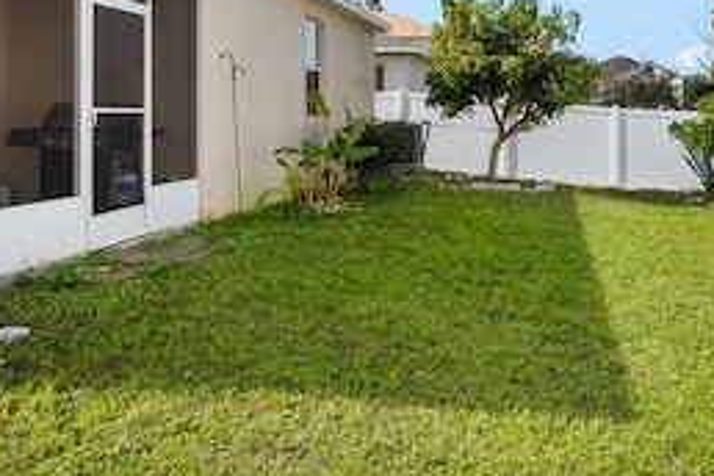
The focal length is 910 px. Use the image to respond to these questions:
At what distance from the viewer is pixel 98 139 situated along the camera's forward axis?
7499 millimetres

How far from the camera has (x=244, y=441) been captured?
364 cm

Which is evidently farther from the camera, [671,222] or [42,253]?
[671,222]

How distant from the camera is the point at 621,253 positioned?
794 cm

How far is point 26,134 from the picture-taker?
27.9 feet

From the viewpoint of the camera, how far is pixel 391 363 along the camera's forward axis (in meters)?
4.55

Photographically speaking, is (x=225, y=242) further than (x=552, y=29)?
No

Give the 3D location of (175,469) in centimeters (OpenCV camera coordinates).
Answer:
(-59, 78, 342)

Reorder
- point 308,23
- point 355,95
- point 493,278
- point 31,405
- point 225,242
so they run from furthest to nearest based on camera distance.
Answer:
1. point 355,95
2. point 308,23
3. point 225,242
4. point 493,278
5. point 31,405

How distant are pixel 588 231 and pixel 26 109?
18.2ft

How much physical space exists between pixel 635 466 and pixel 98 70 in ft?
18.4

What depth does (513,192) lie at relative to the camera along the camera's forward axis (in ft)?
44.3

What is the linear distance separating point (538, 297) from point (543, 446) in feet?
8.58

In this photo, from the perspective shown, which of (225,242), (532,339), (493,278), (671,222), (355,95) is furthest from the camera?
(355,95)

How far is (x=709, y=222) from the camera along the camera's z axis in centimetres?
1023

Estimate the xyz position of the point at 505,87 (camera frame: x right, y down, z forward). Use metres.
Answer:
(2.34, -2.38, 14.02)

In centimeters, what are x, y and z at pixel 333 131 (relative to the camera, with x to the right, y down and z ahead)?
(-31, -161, 1366)

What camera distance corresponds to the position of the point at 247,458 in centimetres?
350

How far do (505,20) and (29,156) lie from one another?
7961 mm

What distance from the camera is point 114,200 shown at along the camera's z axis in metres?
7.80

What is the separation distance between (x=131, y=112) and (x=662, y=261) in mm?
4665

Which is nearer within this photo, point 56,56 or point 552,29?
point 56,56

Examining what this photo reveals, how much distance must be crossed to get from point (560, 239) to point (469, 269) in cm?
215
